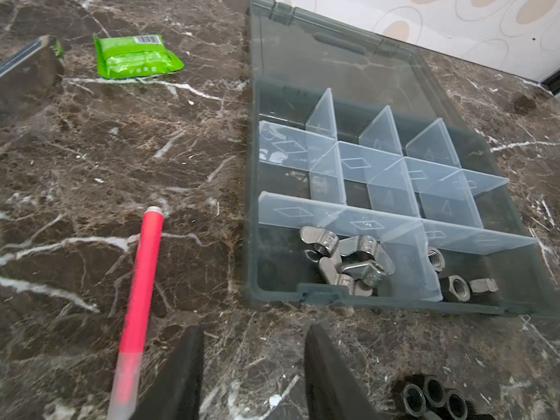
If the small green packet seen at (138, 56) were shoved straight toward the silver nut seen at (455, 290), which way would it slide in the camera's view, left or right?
right
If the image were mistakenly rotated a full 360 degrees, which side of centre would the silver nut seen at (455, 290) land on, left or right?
right
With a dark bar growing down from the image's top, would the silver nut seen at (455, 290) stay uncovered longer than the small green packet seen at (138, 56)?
yes
